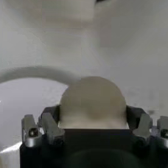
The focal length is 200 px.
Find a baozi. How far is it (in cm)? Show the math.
Location: (92, 103)
Endpoints: (59, 102), (125, 102)
Size in the image = 125 - 59 = 66 px
Real size ≈ 7.4 cm
Depth = focal length * real size / size in the image = 200 * 7.4 / 66 = 22.4 cm
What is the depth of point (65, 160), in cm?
12.8
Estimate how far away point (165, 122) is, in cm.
16.8
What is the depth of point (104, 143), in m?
0.147
